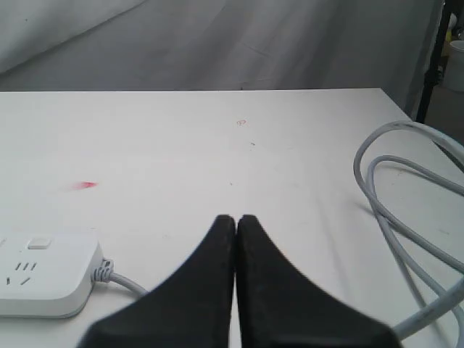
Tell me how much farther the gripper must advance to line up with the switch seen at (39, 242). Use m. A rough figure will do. 0.17
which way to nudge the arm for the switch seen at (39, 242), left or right left
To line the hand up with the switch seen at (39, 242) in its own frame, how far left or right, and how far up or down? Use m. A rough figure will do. left 0.17 / down 0.10
